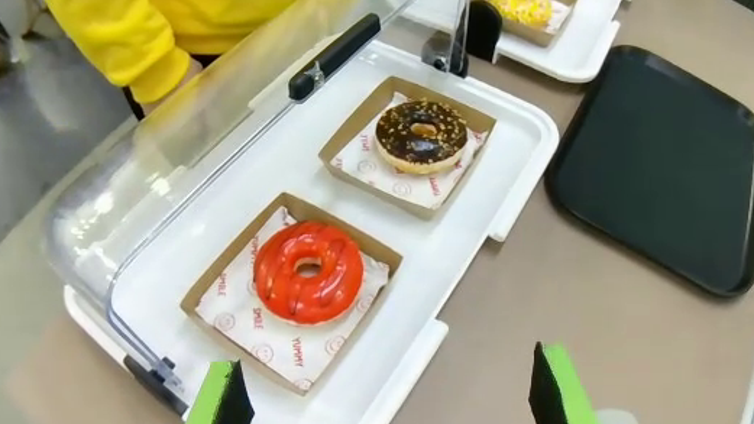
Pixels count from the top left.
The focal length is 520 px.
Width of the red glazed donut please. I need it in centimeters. 8.9
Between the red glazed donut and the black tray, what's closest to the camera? red glazed donut
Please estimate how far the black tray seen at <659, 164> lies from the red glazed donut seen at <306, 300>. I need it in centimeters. 43.2
